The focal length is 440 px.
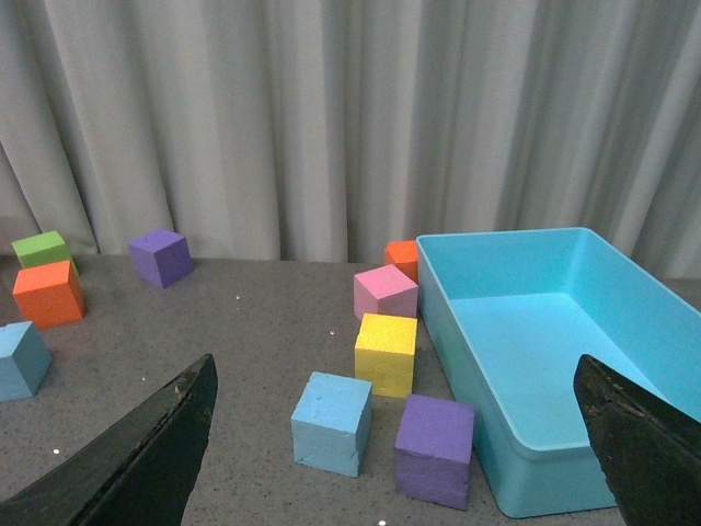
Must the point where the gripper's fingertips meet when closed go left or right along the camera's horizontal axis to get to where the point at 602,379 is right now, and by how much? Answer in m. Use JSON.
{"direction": "right", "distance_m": 0.045}

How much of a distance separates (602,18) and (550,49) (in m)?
0.066

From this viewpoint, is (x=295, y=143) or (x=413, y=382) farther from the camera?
(x=295, y=143)

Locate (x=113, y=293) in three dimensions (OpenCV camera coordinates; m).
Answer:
(-0.344, 0.036, 0.627)

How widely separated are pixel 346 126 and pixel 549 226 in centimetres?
36.0

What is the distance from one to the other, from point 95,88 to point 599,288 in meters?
0.694

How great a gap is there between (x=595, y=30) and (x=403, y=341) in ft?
1.571

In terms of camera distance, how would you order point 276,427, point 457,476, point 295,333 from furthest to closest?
point 295,333, point 276,427, point 457,476

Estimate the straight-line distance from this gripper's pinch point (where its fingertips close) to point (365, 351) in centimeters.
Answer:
33.5

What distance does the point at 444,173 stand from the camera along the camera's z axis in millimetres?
698

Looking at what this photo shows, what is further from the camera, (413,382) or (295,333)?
(295,333)

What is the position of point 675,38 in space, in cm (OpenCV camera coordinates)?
(41.8, -29.6, 55.8)

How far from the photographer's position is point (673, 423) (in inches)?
2.97

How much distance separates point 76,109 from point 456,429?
1.993 feet

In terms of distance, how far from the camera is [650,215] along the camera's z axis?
677mm

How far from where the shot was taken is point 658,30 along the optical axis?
0.563m

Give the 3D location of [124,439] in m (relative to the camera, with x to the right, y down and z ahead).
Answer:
(-0.037, 0.028, 0.071)

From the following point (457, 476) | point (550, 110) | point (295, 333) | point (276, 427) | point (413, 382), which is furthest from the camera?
point (550, 110)

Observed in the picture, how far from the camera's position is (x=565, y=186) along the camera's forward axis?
0.653 metres

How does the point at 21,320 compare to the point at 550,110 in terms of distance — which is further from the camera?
the point at 550,110

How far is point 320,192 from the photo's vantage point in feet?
2.135

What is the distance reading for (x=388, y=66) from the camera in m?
0.587

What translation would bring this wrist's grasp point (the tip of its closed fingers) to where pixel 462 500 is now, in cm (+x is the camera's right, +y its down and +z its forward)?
(8.0, 16.1, 24.2)

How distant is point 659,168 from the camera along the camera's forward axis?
0.613 m

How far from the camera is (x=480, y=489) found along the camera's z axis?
36.4cm

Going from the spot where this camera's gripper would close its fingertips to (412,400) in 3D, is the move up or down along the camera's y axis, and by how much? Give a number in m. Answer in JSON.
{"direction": "down", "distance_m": 0.092}

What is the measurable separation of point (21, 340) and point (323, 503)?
0.355 meters
